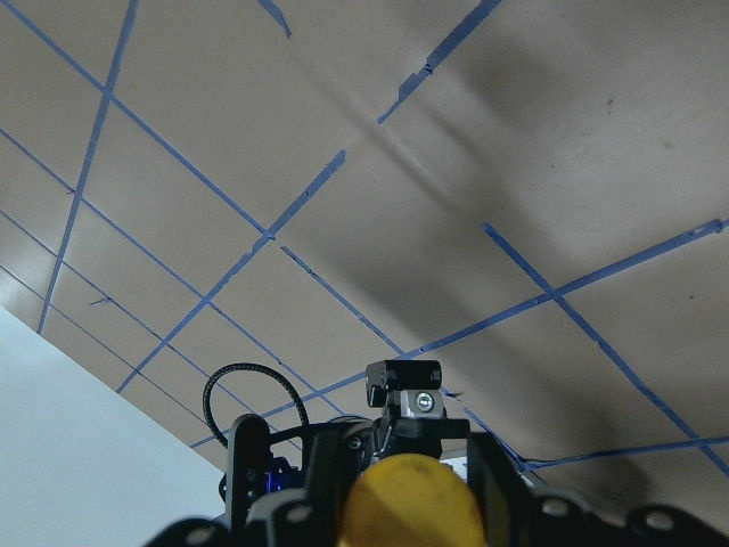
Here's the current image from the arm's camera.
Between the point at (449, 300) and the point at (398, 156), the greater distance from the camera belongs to the point at (449, 300).
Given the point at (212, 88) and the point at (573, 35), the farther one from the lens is the point at (212, 88).
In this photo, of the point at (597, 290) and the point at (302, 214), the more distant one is the point at (302, 214).
